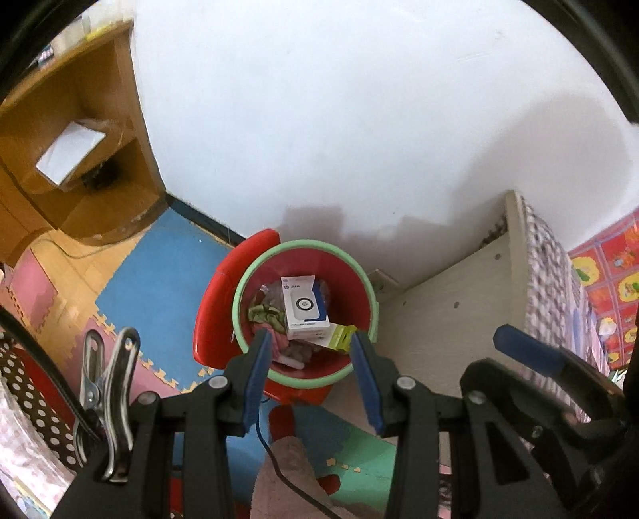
**Question:** What distance is the spot at (x=306, y=141) from the camera at? No need to be exact. Say it as you would aloud.
**Answer:** Thirty-eight centimetres

**Question:** How far apart are the spot at (x=419, y=254) and the spot at (x=161, y=355) in real space, point to point? No need to be exact. Say it as you would aloud.
**Answer:** Eighty-three centimetres

**Question:** distance camera the spot at (x=161, y=355)
No need to be exact. Say it as you would aloud.
**Answer:** Seventy centimetres

**Question:** Which is nearer to the camera, would you say: the spot at (x=513, y=321) or the spot at (x=316, y=366)?
**Answer:** The spot at (x=513, y=321)

**Question:** Say how far the spot at (x=306, y=141) is from the spot at (x=415, y=76). No need to be exact. Say it as you would aloud.
**Answer:** Twenty-two centimetres

**Question:** Which of these two is further from the camera: the spot at (x=419, y=254), the spot at (x=138, y=368)?
**Answer:** The spot at (x=138, y=368)

**Question:** how far away is the spot at (x=415, y=76) from the camera in this shot
No need to be exact. Say it as you would aloud.
**Answer:** Twenty-one centimetres

**Question:** Measure the straight-line distance from the spot at (x=316, y=366) to the spot at (x=513, y=321). No need to be exact. Say it as you would aloud.
**Answer:** Thirty-nine centimetres

